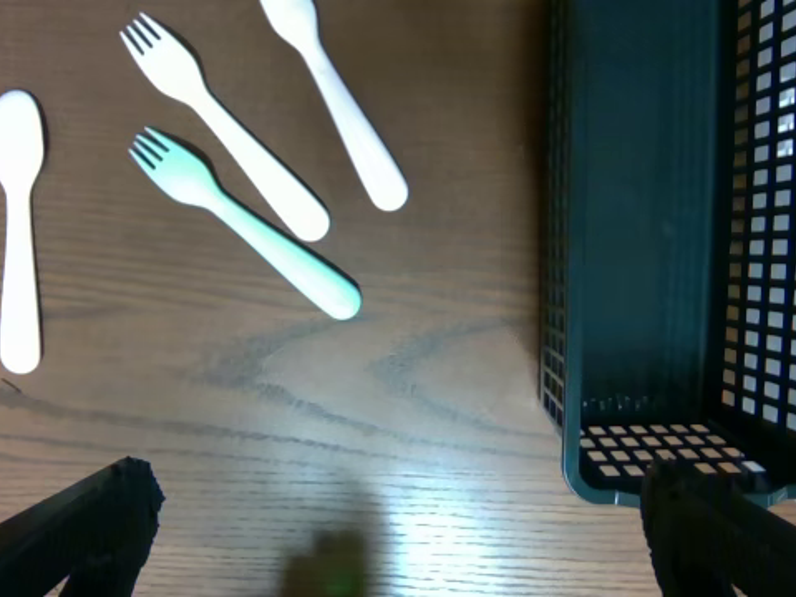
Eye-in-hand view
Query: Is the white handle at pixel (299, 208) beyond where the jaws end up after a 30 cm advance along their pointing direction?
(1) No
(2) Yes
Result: (1) No
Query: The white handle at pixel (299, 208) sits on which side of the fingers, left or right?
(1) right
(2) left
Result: (2) left
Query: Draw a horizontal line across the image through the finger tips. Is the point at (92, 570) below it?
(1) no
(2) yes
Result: (2) yes
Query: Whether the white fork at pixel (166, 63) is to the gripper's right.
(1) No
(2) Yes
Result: (1) No
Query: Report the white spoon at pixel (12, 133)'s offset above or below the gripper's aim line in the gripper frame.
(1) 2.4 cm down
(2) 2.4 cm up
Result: (2) 2.4 cm up
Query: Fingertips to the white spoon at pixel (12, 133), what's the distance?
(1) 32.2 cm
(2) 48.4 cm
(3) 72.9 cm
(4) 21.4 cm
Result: (1) 32.2 cm
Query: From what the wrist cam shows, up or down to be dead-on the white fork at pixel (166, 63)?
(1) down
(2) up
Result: (2) up
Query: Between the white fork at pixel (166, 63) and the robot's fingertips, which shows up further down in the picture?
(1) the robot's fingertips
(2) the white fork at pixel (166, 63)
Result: (1) the robot's fingertips
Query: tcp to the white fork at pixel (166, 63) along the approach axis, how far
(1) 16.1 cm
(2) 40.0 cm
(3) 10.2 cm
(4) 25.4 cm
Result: (4) 25.4 cm
